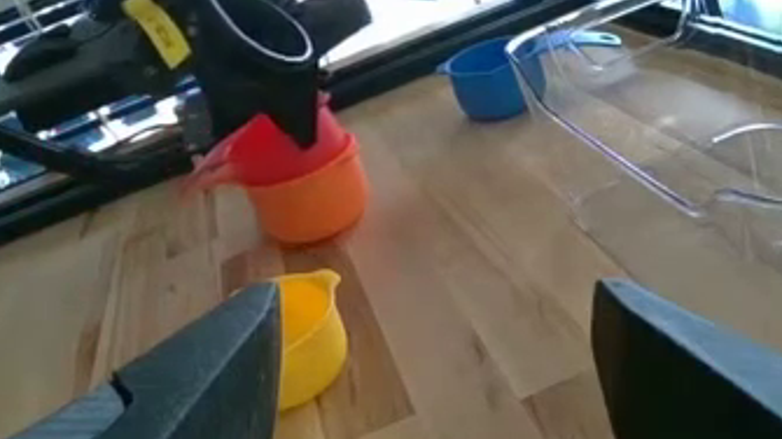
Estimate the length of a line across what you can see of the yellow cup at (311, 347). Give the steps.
Real span ≈ 6.5 cm
Edges: (309, 274), (313, 396)
Span in pixels = √((313 - 309)² + (396 - 274)²) = 122 px
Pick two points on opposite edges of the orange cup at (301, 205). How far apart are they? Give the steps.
Real span ≈ 7.9 cm
Edges: (259, 225), (364, 178)
Span in pixels = √((364 - 259)² + (225 - 178)²) = 115 px
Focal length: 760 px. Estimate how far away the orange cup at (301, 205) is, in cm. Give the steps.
Distance from the camera = focal length · real span / span in pixels = 760 · 7.9 / 115 = 52.2 cm
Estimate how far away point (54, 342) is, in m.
0.53
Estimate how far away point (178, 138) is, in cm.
78.5
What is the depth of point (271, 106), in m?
0.47
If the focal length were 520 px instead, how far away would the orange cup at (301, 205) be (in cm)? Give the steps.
Distance from the camera = focal length · real span / span in pixels = 520 · 7.9 / 115 = 35.7 cm
